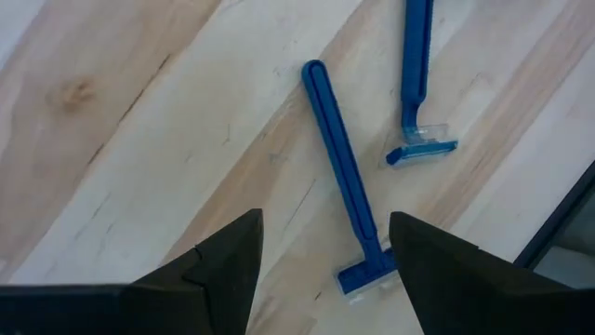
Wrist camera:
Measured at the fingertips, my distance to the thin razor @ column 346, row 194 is 3.6 centimeters.
